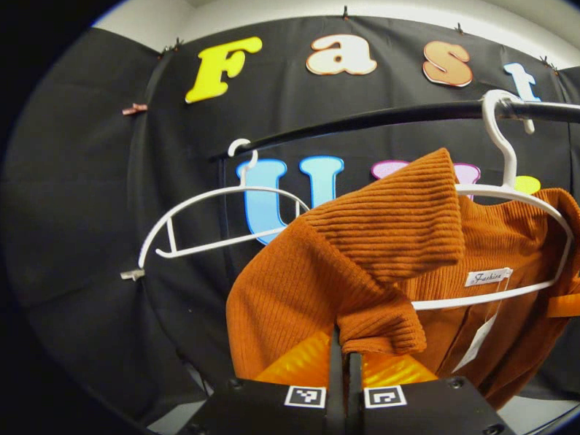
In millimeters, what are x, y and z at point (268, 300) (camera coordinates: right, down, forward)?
(-16, 58, 139)

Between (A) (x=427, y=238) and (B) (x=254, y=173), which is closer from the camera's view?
(A) (x=427, y=238)

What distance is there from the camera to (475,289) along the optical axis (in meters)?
0.153

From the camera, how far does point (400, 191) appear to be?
0.336 feet

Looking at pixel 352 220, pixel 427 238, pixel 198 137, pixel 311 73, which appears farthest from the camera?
pixel 198 137

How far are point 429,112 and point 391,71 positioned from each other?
2.144 ft

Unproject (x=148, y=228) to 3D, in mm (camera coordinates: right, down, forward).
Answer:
(-591, 49, 833)

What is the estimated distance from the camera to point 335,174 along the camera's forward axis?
0.679 meters

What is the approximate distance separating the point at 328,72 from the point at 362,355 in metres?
0.837

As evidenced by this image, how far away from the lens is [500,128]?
19.48 inches

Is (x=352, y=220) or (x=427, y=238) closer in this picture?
(x=427, y=238)

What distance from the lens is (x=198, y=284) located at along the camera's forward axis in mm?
852

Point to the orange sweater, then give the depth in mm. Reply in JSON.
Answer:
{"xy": [345, 272], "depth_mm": 109}

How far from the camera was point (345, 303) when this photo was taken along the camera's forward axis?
115mm

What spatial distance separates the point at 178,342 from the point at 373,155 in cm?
122.4

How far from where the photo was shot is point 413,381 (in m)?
0.063

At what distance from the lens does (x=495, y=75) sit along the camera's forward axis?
44.5cm

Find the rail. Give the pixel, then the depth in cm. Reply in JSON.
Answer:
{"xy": [389, 117], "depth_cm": 18.3}

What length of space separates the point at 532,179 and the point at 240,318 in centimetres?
97.5
